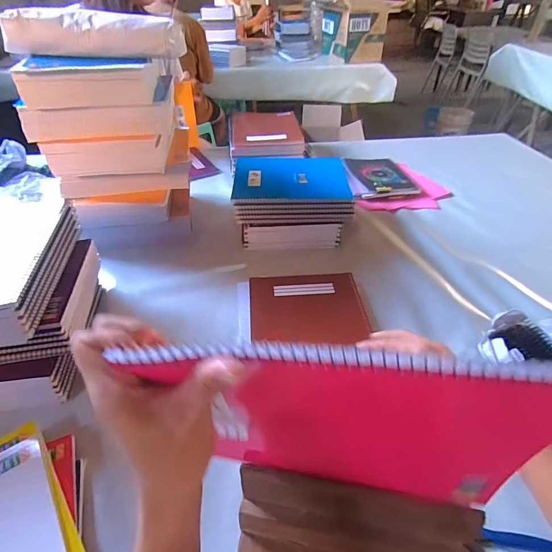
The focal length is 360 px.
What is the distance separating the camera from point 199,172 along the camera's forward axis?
3.512 feet

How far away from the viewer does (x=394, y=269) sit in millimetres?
726

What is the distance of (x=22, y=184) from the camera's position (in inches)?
33.01

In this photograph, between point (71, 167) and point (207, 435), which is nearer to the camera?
point (207, 435)

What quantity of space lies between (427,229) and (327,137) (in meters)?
1.659

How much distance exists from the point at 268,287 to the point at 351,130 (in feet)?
5.826

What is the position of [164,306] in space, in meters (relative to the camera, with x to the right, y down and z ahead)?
(-0.210, 0.057, 0.688)

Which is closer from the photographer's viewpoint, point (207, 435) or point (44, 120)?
point (207, 435)

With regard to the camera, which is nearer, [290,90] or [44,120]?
[44,120]

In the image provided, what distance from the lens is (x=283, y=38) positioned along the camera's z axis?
2492 millimetres

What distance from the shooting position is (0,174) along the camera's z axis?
0.988m

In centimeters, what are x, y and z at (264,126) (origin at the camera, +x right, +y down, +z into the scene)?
(-3.2, -43.0, 105.0)

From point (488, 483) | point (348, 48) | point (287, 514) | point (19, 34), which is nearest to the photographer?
point (488, 483)

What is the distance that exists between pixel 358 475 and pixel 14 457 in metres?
0.388

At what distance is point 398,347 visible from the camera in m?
0.391

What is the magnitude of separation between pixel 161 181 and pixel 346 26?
6.195 ft

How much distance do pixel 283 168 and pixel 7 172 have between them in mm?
774

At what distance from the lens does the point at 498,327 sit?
0.548m

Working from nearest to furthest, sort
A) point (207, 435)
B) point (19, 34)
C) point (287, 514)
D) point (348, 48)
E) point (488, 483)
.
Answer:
point (207, 435), point (488, 483), point (287, 514), point (19, 34), point (348, 48)

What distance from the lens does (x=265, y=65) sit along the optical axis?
2205mm

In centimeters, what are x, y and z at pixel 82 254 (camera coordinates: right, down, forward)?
(-30.5, -3.4, 57.3)

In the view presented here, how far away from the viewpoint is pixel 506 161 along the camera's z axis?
3.848ft

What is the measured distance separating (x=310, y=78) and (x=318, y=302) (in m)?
2.086
